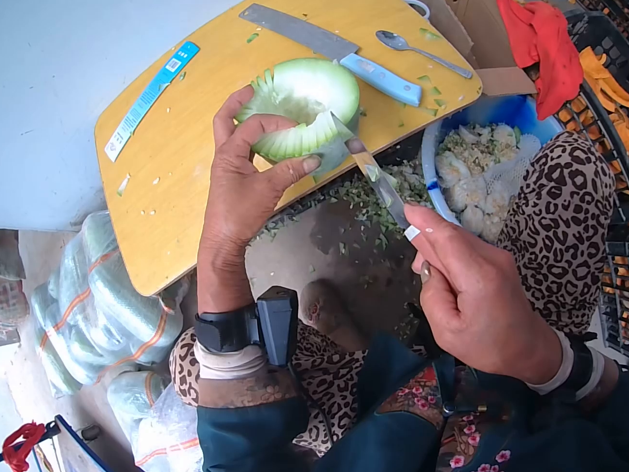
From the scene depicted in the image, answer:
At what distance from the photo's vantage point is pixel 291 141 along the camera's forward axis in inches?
9.85

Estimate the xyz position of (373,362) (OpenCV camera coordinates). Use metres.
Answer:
(0.075, 0.159, 0.347)

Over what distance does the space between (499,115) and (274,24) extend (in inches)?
20.09

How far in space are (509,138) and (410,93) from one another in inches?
15.01

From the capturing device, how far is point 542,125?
467 millimetres

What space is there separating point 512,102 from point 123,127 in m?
0.771

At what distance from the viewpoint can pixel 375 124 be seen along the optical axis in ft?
1.144

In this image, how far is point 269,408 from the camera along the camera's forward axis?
241mm

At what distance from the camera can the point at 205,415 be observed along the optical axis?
0.736 ft

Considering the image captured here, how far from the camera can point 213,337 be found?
0.226 meters

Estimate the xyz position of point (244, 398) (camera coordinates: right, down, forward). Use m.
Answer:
(-0.066, 0.145, 0.234)

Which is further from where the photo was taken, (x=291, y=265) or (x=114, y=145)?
(x=291, y=265)

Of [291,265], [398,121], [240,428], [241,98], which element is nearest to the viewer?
[240,428]

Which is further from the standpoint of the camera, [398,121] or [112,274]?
[112,274]

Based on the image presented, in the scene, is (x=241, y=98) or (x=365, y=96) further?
(x=365, y=96)

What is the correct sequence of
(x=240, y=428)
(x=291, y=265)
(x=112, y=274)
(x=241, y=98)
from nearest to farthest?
1. (x=240, y=428)
2. (x=241, y=98)
3. (x=112, y=274)
4. (x=291, y=265)

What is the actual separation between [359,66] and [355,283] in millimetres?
442

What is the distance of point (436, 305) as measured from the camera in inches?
7.13

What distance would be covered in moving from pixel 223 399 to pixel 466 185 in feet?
1.780

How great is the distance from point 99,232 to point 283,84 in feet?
1.773

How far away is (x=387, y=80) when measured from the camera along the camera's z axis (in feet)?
1.084

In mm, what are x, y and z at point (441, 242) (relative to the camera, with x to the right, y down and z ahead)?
(78, 3, 171)

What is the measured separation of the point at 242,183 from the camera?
230 mm
